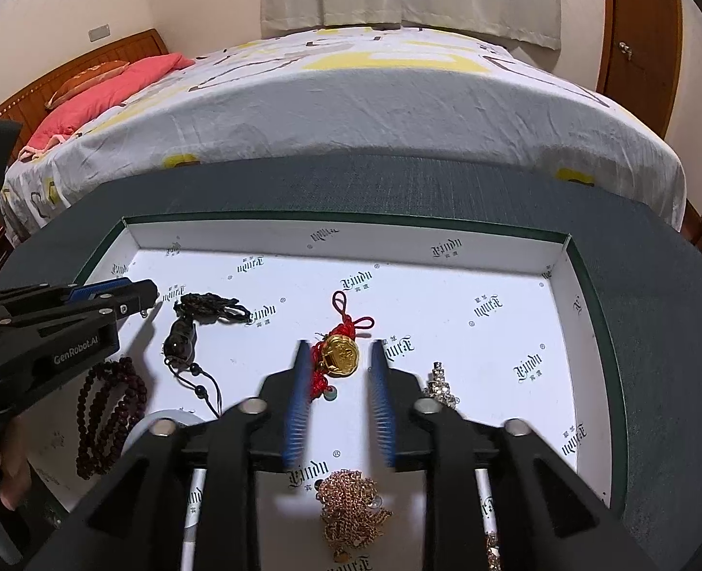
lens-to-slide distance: Not in the image.
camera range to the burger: Not visible.
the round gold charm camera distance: 0.135m.
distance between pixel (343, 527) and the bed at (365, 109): 0.374m.
